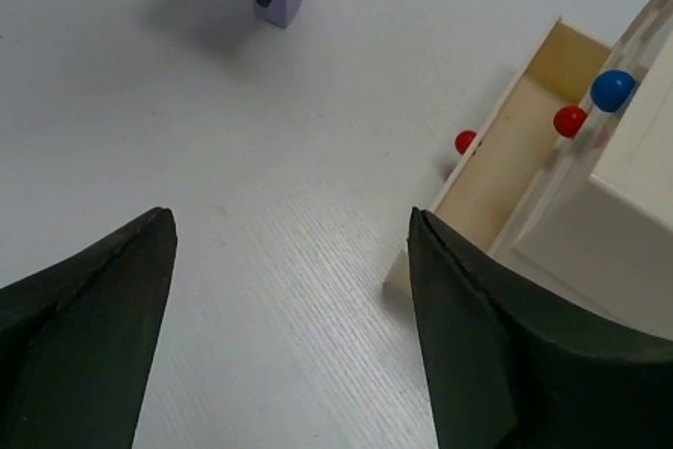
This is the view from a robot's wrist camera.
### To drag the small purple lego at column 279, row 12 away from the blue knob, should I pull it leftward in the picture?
yes

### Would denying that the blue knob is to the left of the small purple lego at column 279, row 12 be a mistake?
no

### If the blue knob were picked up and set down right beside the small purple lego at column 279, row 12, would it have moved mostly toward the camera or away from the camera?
away from the camera

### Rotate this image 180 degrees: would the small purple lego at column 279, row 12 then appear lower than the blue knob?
yes

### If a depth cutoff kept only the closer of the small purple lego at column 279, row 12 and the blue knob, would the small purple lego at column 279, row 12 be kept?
no

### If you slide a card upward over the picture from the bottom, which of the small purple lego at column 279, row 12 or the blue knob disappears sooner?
the blue knob

